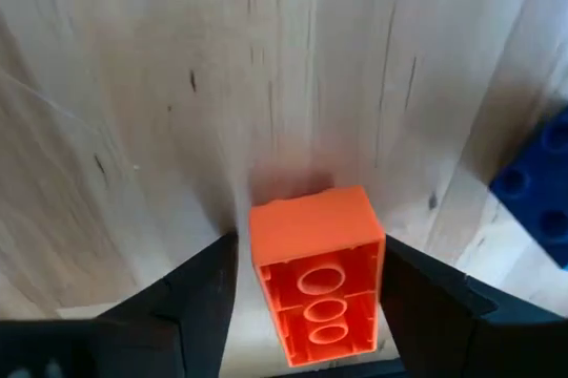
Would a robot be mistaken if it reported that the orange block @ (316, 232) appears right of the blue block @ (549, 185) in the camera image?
Yes

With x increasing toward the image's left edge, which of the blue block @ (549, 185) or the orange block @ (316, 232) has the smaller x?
The blue block

